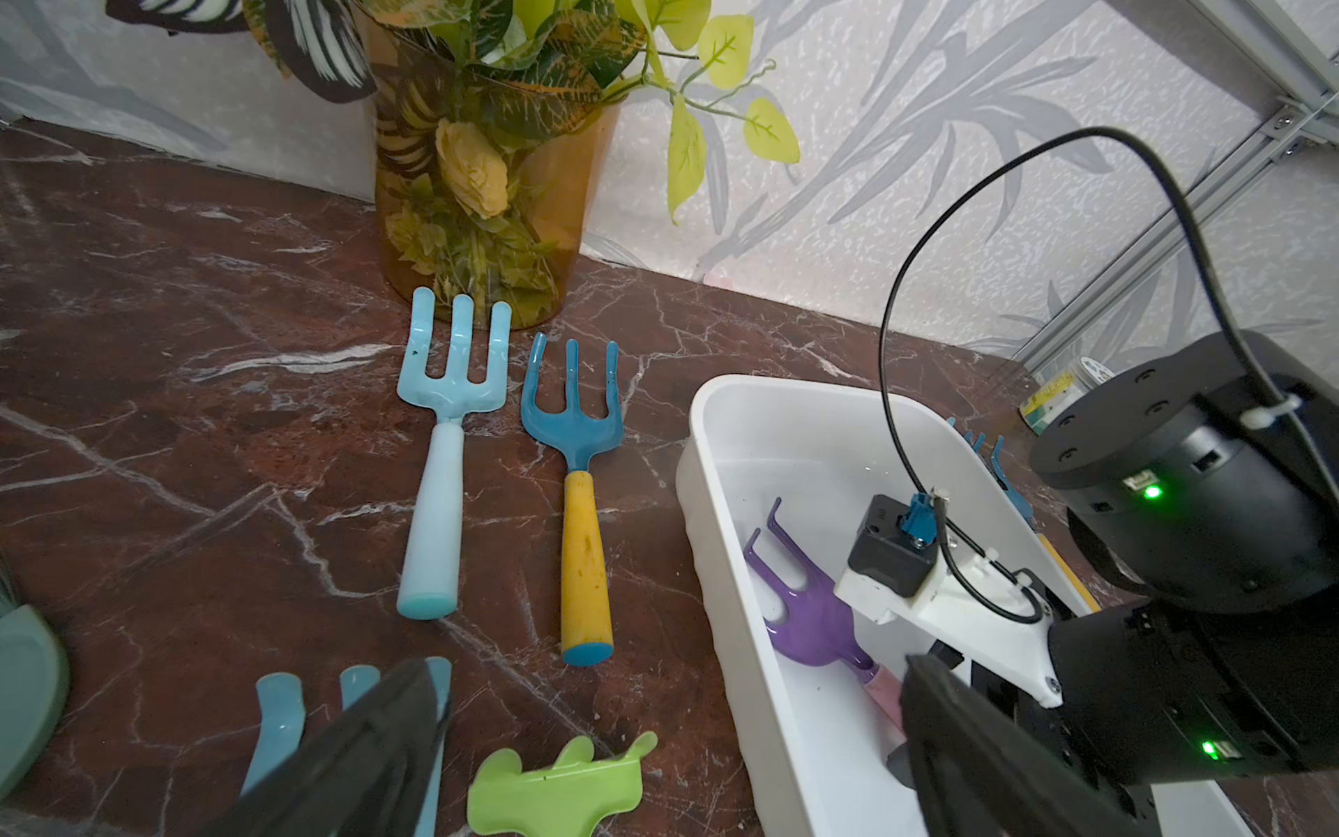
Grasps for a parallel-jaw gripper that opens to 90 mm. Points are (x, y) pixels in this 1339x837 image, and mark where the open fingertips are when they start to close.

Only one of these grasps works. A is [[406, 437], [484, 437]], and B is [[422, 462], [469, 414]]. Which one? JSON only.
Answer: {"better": "A", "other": "too_narrow"}

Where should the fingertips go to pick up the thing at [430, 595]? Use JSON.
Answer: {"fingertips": [[413, 438], [481, 444]]}

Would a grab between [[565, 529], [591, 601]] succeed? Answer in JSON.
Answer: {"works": false, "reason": "too_narrow"}

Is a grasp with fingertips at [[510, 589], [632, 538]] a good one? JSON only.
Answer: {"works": false, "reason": "blocked"}

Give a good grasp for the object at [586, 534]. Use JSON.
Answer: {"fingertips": [[539, 564], [614, 563]]}

